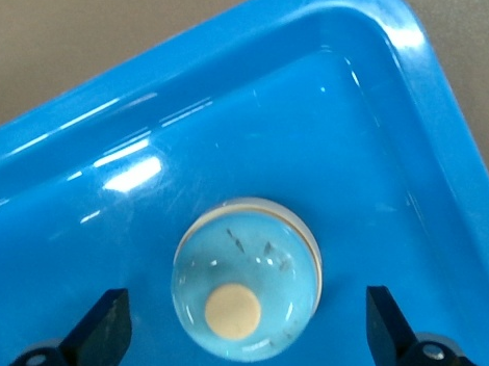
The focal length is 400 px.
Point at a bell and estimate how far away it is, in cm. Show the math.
Pixel: (246, 292)
Edges: (238, 359), (256, 198)
Size in the image = √((256 − 238)² + (359 − 198)²) = 162 px
Actual size ≈ 6.3 cm
Depth = focal length × actual size / size in the image = 400 × 6.3 / 162 = 15.6 cm
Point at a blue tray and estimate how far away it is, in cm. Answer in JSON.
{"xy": [438, 136], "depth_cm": 14.6}
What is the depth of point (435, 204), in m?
0.162
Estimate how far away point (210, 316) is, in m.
0.143
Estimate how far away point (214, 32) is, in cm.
14.9
